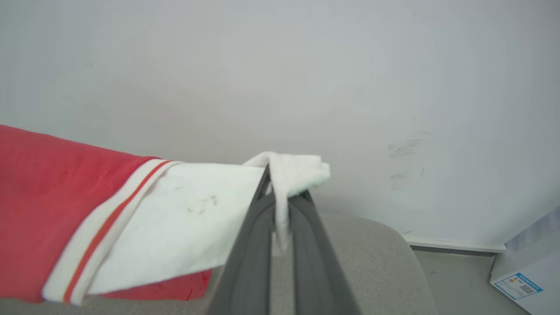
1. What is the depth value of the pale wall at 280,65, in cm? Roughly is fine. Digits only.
42
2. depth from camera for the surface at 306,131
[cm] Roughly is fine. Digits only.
51
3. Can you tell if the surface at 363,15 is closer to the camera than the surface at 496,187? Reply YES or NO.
YES
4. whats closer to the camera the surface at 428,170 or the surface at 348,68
surface at 348,68
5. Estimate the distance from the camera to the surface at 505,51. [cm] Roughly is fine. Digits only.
36
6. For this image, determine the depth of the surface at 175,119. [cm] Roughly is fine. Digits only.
52
